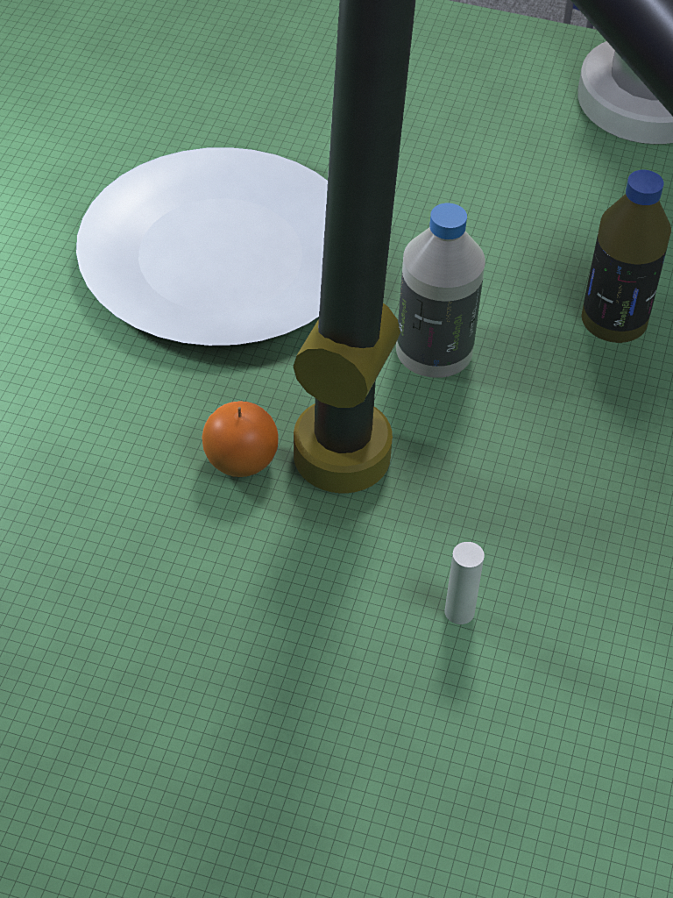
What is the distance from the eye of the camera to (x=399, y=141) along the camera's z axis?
1.11 m

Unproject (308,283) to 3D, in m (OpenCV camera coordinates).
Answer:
(-0.026, -0.152, 1.506)

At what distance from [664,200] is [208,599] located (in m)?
0.64

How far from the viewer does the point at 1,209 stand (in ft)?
5.16

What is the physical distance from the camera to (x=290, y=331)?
1.45 metres

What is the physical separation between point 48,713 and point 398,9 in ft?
1.88

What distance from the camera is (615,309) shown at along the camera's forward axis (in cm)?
145.1

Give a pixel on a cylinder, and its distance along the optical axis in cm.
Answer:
[464, 582], 124.0 cm

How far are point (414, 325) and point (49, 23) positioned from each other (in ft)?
2.04

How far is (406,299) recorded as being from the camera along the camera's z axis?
4.591 ft

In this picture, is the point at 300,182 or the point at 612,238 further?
the point at 300,182

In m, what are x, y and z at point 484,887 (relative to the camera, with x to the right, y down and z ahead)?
(0.103, 0.306, 1.145)

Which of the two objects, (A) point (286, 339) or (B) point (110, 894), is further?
(A) point (286, 339)

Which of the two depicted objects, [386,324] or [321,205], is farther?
[321,205]

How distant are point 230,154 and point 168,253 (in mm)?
137

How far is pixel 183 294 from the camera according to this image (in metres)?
1.50

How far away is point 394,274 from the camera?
5.018 feet

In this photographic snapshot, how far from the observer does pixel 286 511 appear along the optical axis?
1.35 meters
